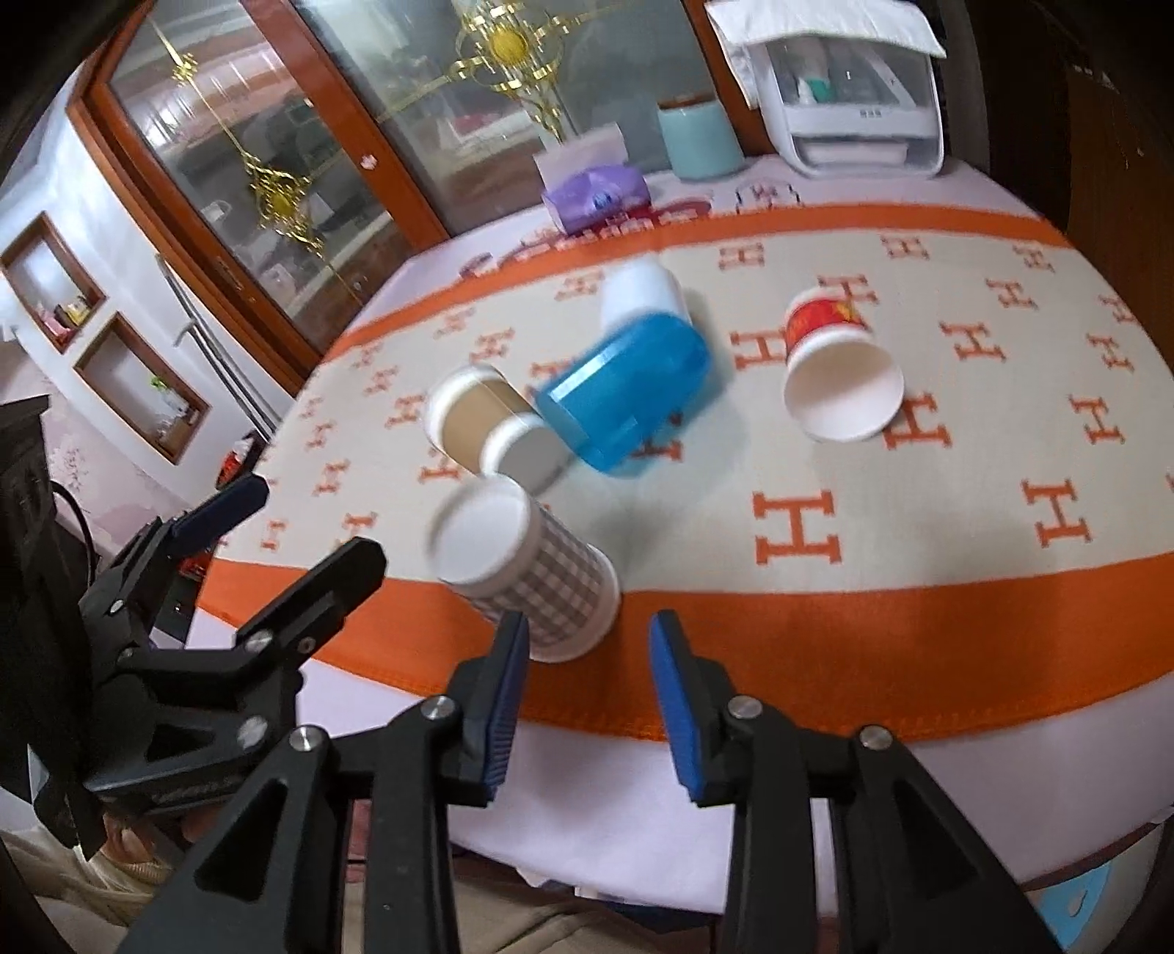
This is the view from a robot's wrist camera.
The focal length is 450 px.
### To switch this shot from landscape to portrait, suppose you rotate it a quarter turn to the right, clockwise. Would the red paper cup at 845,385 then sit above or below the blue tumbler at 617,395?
Below.

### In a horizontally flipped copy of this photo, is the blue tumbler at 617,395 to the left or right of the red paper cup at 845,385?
Right.

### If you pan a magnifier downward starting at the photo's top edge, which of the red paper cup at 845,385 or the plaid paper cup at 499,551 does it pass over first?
The red paper cup.

